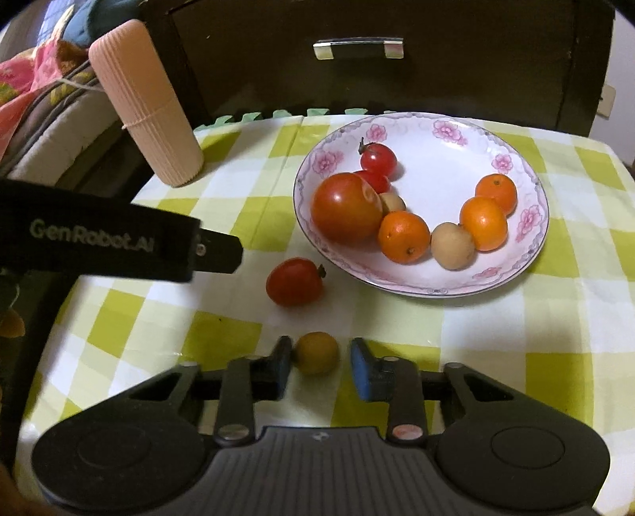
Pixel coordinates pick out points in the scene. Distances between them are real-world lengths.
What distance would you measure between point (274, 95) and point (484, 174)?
0.260 metres

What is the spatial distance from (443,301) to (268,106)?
314 mm

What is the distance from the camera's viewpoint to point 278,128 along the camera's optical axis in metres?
0.306

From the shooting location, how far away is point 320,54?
0.241 metres

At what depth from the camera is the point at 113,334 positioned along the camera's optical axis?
0.201m

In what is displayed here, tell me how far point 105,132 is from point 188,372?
363mm

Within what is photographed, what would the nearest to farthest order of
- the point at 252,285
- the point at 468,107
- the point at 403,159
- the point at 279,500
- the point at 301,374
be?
the point at 279,500, the point at 301,374, the point at 252,285, the point at 403,159, the point at 468,107

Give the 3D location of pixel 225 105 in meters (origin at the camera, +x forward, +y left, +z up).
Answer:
(0.340, 0.129, 0.231)

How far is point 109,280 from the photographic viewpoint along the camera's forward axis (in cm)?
23.4

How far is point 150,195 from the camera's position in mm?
292

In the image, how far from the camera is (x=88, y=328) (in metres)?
0.207

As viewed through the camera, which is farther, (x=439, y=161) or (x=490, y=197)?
(x=439, y=161)

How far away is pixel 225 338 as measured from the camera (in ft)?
0.612

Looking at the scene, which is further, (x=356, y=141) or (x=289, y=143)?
(x=289, y=143)

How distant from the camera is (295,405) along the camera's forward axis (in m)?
0.158

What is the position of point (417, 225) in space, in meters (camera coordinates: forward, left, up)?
(0.163, -0.056, 0.029)

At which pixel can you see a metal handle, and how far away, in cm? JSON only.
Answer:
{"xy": [358, 48], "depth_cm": 22.6}

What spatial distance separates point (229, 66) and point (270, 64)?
5.6 cm
